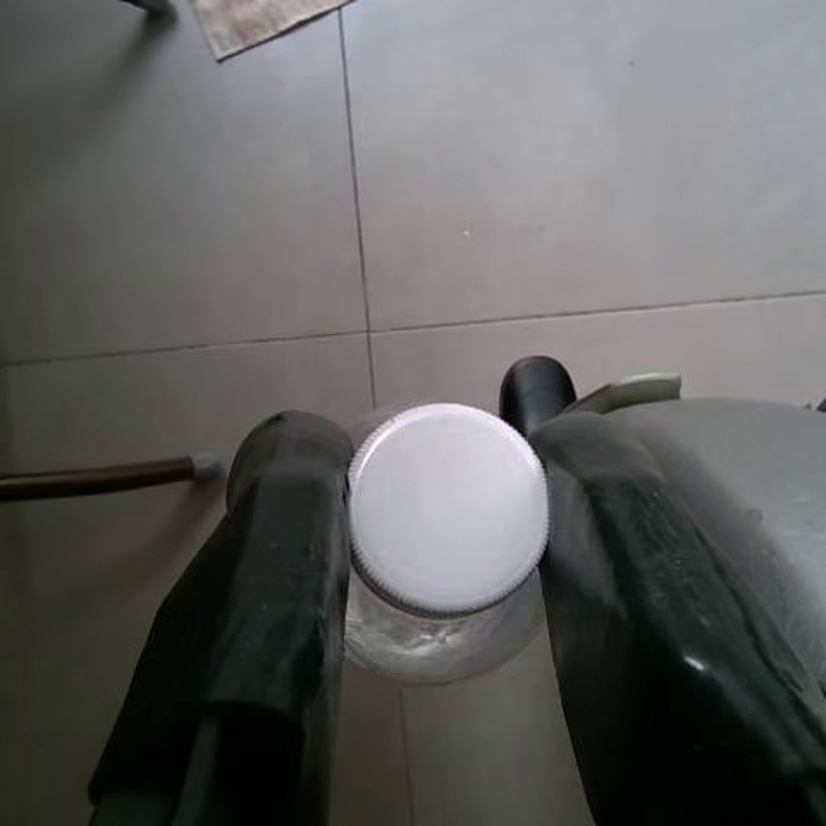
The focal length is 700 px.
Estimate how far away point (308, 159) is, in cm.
63.4
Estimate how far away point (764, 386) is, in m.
0.637
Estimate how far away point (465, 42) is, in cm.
61.9
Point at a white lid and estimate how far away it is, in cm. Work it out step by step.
Location: (449, 489)
Edges: (449, 405), (449, 611)
Size in the image = 611 − 405 = 206 px
Physical size ≈ 2.6 cm
Distance = focal length × physical size ÷ size in the image = 700 × 2.6 ÷ 206 = 8.8 cm
